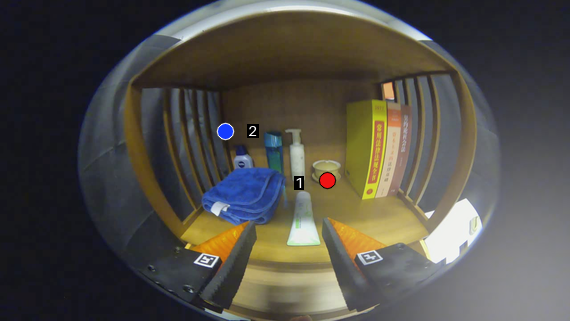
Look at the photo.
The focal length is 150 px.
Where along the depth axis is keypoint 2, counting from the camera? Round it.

About 51 centimetres.

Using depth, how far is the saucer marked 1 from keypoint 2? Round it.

About 44 centimetres.

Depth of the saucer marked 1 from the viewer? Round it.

About 52 centimetres.

